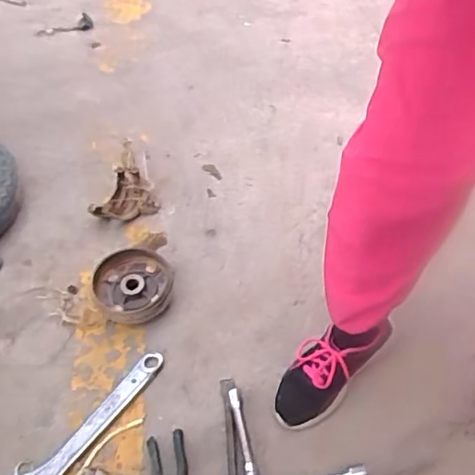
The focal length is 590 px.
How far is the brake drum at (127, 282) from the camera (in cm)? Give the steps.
Endpoints: (91, 287), (173, 287)
Actual span ≈ 14.9 cm
Span in pixels = 173 − 91 = 82 px
Depth = focal length × actual span ÷ span in pixels = 590 × 14.9 ÷ 82 = 107.2 cm
